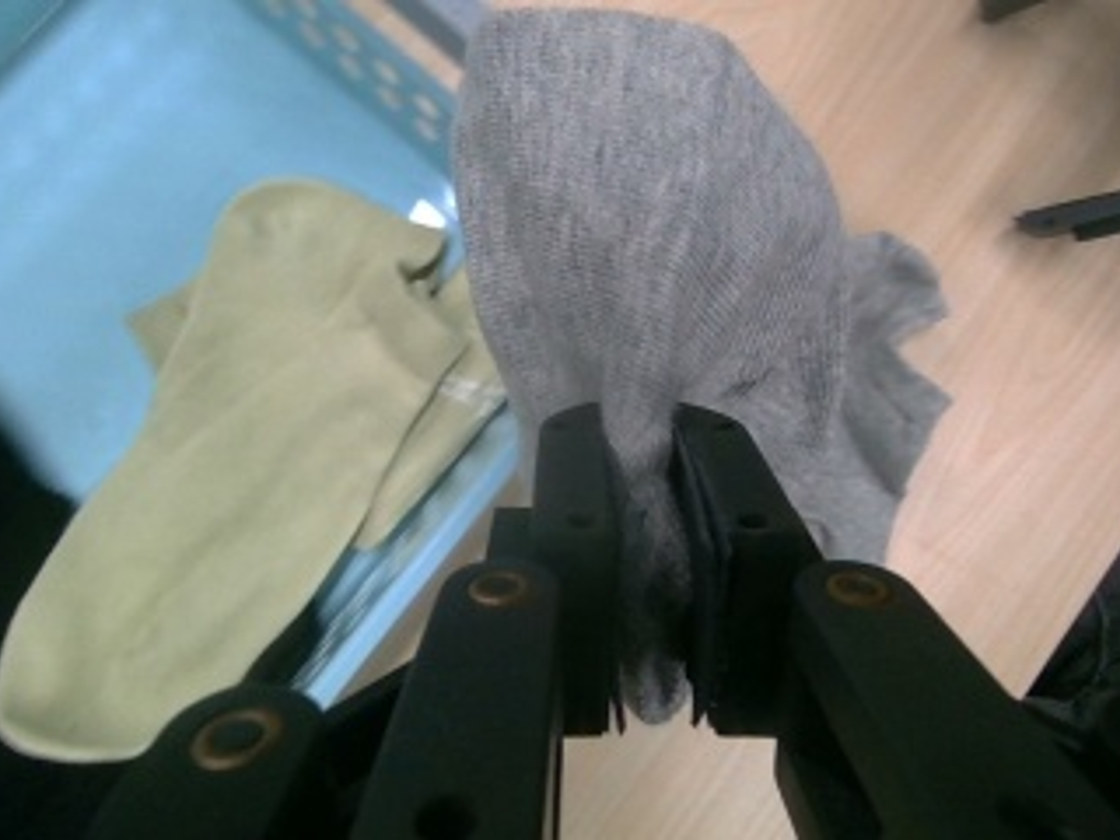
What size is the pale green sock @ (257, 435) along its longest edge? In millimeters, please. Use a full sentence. The maximum extent of the pale green sock @ (257, 435) is roughly 183 mm.
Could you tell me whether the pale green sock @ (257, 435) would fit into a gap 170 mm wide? Yes
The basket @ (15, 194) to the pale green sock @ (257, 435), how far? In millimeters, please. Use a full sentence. A straight line from the basket @ (15, 194) to the pale green sock @ (257, 435) would be 108 mm long.
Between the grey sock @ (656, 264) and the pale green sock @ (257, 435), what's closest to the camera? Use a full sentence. Comparing the grey sock @ (656, 264) with the pale green sock @ (257, 435), the nearer to the camera is the grey sock.
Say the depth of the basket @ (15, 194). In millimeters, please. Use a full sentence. In camera coordinates, the basket @ (15, 194) has a depth of 238 mm.
